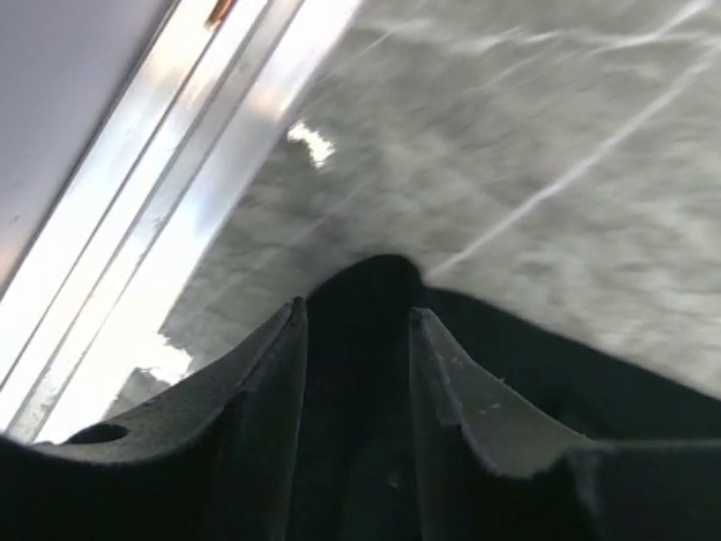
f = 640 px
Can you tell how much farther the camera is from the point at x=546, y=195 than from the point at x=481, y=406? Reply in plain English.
The front-to-back separation from the point at x=481, y=406 back to the point at x=546, y=195 is 14.8 centimetres.
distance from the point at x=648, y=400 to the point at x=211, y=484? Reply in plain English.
The actual distance between the point at x=648, y=400 and the point at x=211, y=484 is close to 23.4 centimetres.
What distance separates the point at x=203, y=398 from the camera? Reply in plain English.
In camera coordinates, the point at x=203, y=398 has a depth of 9.0 centimetres.
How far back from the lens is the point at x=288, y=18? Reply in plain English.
From the lens, the point at x=288, y=18 is about 21.1 centimetres away.
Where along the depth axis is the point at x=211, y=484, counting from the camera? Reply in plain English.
The point at x=211, y=484 lies at roughly 6.7 centimetres from the camera.
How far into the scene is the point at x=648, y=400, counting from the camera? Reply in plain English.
The distance from the camera to the point at x=648, y=400 is 25.7 centimetres.
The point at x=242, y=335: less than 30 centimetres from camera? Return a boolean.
True
